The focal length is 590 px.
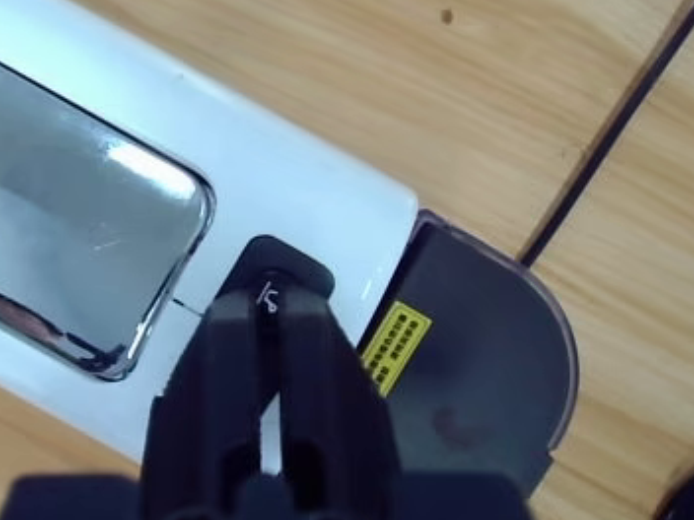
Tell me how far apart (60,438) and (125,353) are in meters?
0.259

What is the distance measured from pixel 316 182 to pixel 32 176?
0.061 metres

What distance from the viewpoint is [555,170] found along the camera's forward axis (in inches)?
13.94

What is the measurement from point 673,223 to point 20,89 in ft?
1.121

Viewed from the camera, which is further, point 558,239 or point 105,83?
point 558,239

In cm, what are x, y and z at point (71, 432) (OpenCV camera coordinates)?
(-16.6, 10.4, 32.8)

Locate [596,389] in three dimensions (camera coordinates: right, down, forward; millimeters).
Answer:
(142, 75, 352)

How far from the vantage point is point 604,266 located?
0.354 m

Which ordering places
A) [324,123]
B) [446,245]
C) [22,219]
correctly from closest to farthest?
1. [22,219]
2. [446,245]
3. [324,123]

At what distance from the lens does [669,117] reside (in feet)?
1.178

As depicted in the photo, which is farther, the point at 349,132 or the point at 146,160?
the point at 349,132

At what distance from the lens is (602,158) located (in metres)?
0.354

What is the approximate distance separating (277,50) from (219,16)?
0.038 metres

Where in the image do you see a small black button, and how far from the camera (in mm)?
[286,266], 123 mm

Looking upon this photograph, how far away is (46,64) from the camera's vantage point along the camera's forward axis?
0.128 m

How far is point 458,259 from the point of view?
6.96 inches

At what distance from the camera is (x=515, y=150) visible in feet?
1.158

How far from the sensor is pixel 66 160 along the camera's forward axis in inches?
4.73
